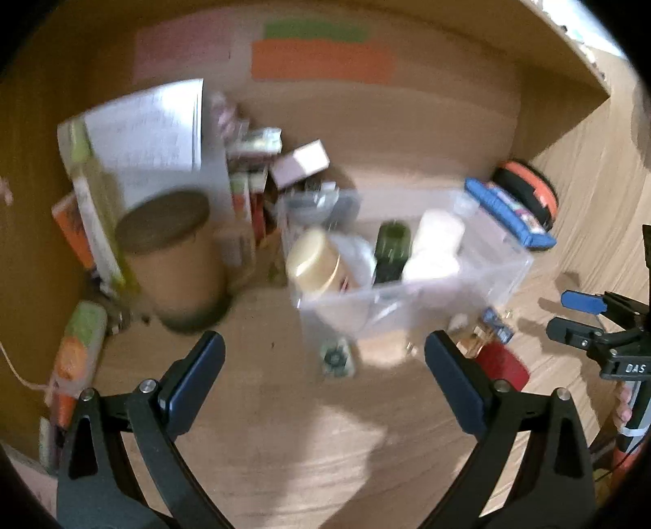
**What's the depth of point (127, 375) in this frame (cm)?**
16.5 cm

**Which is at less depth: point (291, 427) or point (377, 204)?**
point (291, 427)

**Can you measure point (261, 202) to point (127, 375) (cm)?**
25.0 cm

